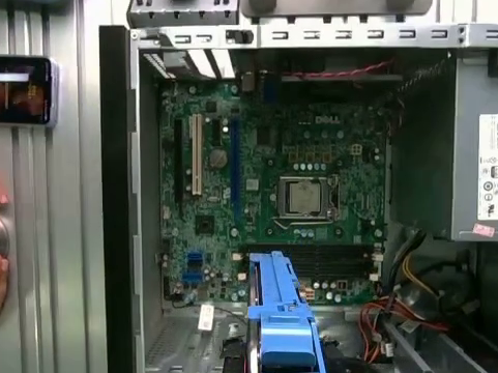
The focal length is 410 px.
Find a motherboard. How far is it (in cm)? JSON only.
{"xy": [267, 172], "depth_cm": 44.7}
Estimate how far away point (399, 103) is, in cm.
42.5
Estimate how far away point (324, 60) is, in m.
0.298
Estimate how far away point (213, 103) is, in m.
0.443
